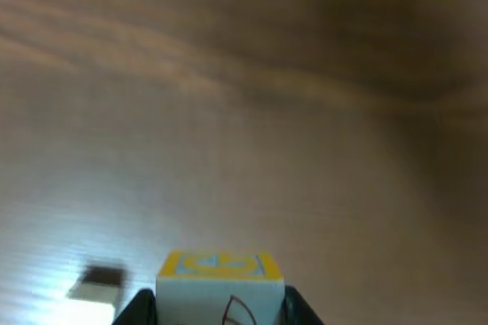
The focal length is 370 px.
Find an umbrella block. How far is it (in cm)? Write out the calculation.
Pixel: (219, 287)
Opposite edges: (157, 321), (278, 321)
Apparent span = 278 - 157 = 121 px
Physical span ~ 2.7 cm
Depth = focal length * physical span / apparent span = 370 * 2.7 / 121 = 8.3 cm
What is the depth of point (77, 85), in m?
0.24
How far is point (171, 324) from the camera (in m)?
0.08
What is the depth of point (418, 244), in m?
0.27
